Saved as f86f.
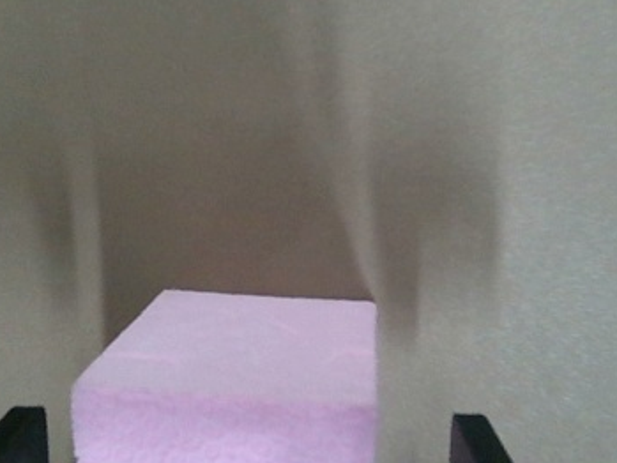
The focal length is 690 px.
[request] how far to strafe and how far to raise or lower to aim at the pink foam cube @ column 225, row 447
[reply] left by 0.2 cm / up by 1.9 cm
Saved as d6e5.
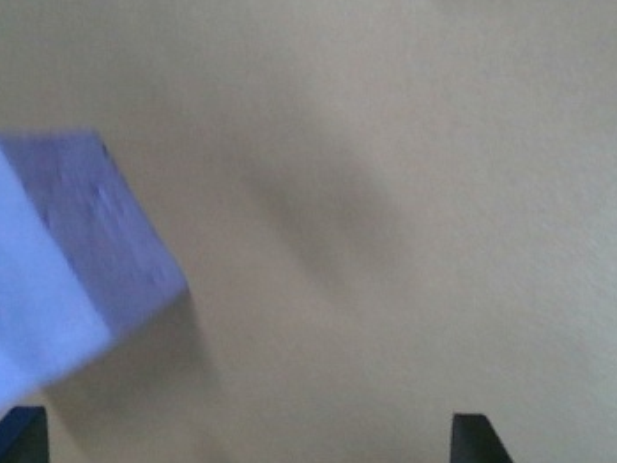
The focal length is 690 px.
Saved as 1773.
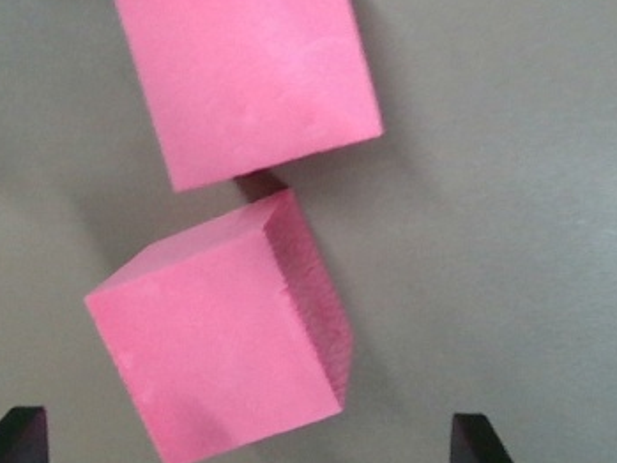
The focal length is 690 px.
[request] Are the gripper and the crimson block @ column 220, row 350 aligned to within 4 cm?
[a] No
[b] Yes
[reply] [b]
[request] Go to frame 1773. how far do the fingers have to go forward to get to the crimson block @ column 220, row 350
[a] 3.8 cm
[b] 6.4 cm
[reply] [a]
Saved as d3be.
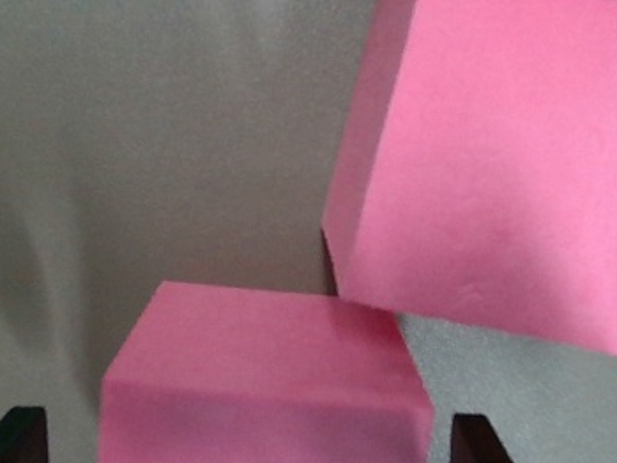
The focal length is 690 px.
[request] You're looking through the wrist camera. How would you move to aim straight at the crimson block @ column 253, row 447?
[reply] right by 0.3 cm / up by 1.9 cm
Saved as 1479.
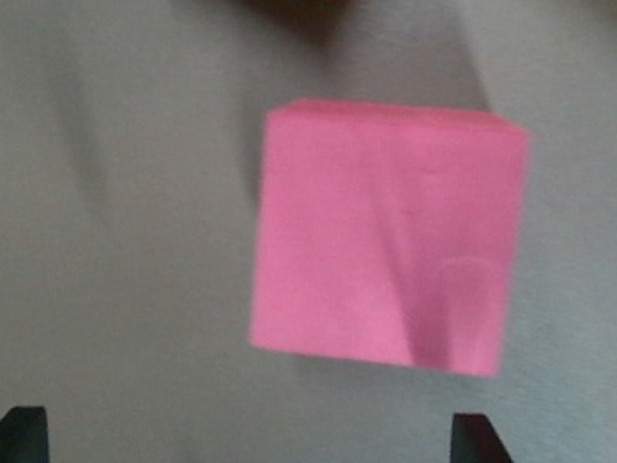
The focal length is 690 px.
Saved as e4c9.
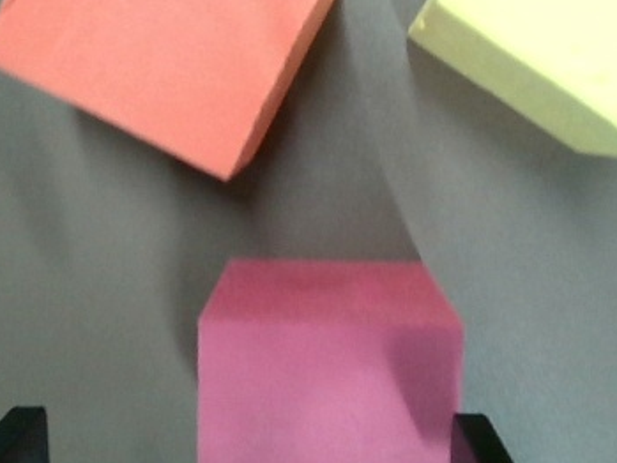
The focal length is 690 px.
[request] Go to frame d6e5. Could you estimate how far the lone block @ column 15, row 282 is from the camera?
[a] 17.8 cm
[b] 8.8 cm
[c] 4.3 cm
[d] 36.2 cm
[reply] [a]
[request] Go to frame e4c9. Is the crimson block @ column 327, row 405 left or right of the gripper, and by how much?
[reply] right by 1.8 cm
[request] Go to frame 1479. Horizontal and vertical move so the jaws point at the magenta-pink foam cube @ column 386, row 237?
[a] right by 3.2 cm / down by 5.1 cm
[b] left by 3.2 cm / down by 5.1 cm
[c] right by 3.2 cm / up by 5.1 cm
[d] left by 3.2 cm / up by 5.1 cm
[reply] [c]
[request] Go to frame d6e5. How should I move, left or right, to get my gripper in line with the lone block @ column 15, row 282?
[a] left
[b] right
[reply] [a]
